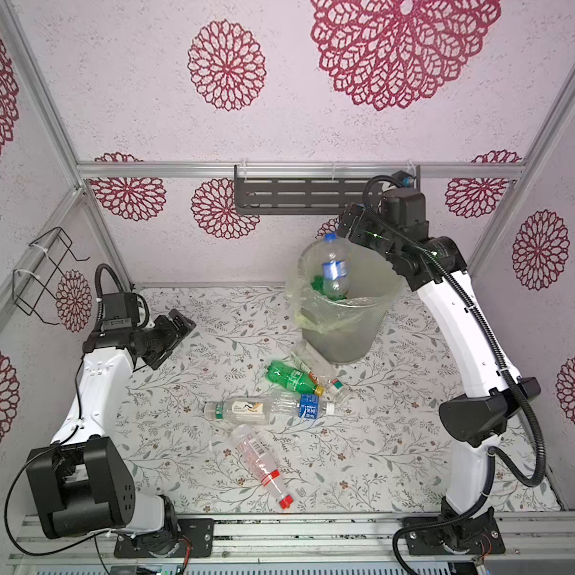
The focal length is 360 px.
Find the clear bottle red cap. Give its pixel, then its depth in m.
(261, 461), 0.808 m
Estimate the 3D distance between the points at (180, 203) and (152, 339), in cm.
50.2
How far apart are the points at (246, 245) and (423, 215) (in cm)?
69.8
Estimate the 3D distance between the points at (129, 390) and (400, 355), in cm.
78.2
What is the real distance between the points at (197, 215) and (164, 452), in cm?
66.9
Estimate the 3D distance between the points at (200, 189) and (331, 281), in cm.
46.3
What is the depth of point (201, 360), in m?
1.046
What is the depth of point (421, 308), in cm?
117.3
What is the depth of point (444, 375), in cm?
101.2
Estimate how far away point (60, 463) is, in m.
0.450
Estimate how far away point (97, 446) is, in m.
0.425
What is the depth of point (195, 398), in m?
0.966
